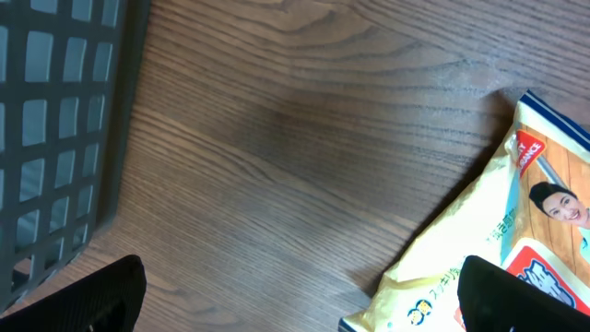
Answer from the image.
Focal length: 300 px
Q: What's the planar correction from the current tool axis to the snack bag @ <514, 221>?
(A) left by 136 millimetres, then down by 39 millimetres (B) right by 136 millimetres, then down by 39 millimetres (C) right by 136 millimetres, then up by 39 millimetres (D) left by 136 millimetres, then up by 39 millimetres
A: (B) right by 136 millimetres, then down by 39 millimetres
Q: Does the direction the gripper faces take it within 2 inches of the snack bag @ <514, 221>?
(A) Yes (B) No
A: (B) No
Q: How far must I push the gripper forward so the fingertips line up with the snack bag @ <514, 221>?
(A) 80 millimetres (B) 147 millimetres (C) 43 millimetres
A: (A) 80 millimetres
